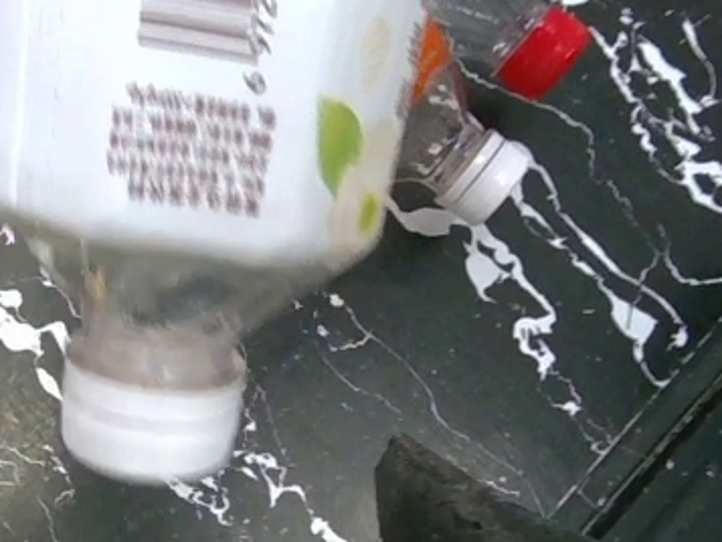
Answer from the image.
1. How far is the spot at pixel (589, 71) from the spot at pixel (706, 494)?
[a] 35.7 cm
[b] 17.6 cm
b
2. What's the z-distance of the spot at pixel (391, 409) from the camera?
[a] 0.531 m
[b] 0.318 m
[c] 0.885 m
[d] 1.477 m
b
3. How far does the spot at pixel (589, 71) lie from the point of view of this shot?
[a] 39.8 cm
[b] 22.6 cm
a
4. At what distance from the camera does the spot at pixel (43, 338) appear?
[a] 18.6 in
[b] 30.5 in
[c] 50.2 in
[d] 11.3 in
d
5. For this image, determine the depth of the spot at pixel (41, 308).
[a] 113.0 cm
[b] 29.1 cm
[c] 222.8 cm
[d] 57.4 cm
b
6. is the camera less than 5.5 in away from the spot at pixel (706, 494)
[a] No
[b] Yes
a
